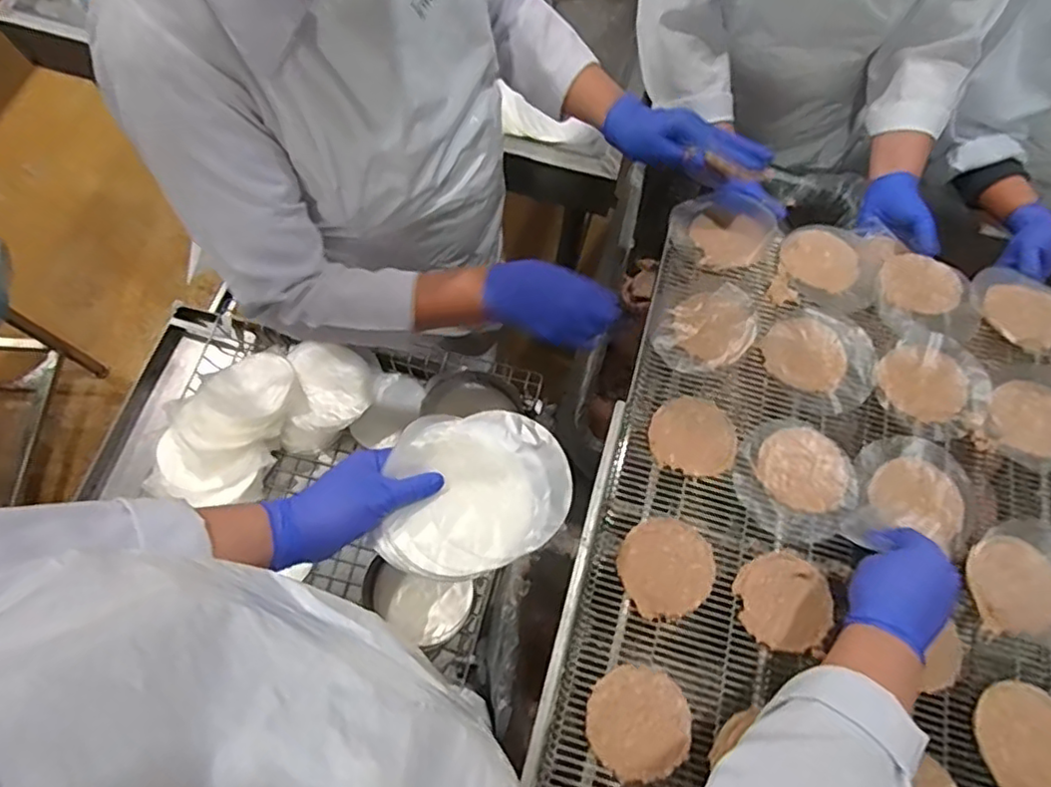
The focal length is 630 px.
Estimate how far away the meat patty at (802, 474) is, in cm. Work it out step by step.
Edge pixels: (753, 469), (852, 469)
True size ≈ 10.0 cm
Size in the image = 852 − 753 = 99 px
Depth = focal length × true size ÷ size in the image = 630 × 10.0 ÷ 99 = 63.6 cm
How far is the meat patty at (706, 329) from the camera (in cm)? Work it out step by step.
Edge pixels: (672, 325), (747, 325)
True size ≈ 8.4 cm
Size in the image = 747 − 672 = 75 px
Depth = focal length × true size ÷ size in the image = 630 × 8.4 ÷ 75 = 70.6 cm
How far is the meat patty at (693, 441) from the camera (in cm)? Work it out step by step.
Edge pixels: (647, 437), (737, 438)
True size ≈ 9.3 cm
Size in the image = √((737 − 647)² + (438 − 437)²) = 90 px
Depth = focal length × true size ÷ size in the image = 630 × 9.3 ÷ 90 = 65.1 cm
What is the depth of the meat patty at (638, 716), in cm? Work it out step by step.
Edge pixels: (641, 664), (641, 783)
True size ≈ 10.3 cm
Size in the image = 783 − 664 = 119 px
Depth = focal length × true size ÷ size in the image = 630 × 10.3 ÷ 119 = 54.5 cm
